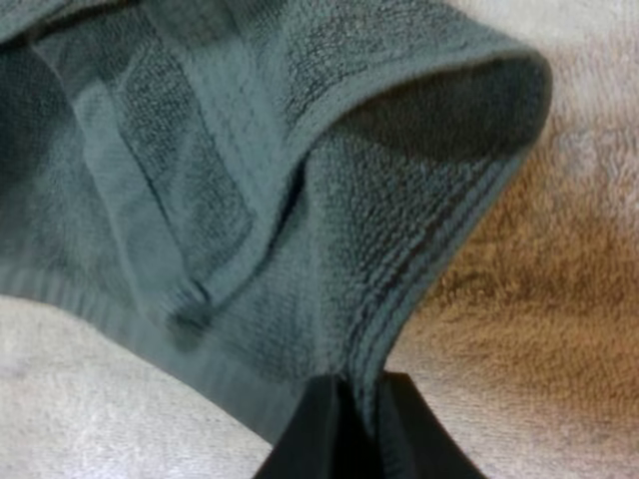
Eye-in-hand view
Which is nearer to us in this shot, point (151, 169) or point (527, 450)?
Answer:
Point (151, 169).
Work out how far point (161, 426) is from point (459, 322).
Answer:
Roughly 0.131m.
hey which is further back, point (161, 426) or point (169, 194)
Answer:
Point (161, 426).
Compute the depth of point (90, 195) in camera coordinates.
Answer:
Roughly 0.185m.
For this image, determine the depth of point (604, 300).
Answer:
Roughly 0.208m.
Estimate the distance between the camera and point (459, 322).
Answer:
Roughly 0.222m.
How long would a straight line from point (151, 169) to point (169, 194) be?
Answer:
Roughly 0.010m.
Distance from point (90, 195) to point (604, 300)?
Answer:
Roughly 0.171m.
